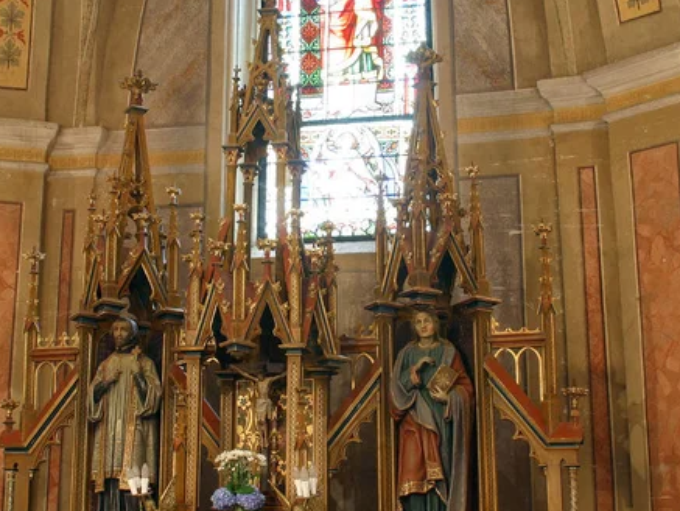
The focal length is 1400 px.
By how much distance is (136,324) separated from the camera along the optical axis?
38.6 ft

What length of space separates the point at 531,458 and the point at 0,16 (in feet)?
21.8

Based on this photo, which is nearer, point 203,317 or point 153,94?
point 203,317

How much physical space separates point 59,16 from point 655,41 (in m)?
5.83

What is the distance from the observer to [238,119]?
1179 centimetres

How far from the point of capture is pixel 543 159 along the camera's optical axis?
1314cm

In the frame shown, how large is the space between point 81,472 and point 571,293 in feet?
15.0

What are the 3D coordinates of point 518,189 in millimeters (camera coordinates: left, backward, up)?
(-1686, -13155, 623)

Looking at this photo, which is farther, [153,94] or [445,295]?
[153,94]

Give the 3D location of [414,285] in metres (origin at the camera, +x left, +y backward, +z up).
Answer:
(-0.60, -11.25, -0.24)

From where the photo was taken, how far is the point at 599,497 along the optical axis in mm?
12016

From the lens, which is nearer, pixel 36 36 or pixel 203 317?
pixel 203 317

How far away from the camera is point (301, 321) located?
10979 mm

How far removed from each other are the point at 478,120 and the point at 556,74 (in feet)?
2.82

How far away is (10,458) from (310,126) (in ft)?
15.4

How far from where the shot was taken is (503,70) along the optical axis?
13.7m

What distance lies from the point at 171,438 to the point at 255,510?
1026 millimetres

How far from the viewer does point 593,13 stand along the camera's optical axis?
1318 cm

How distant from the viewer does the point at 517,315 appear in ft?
42.1

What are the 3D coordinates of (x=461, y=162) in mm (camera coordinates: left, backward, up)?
(-1161, -13363, 886)

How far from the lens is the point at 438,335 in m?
11.4
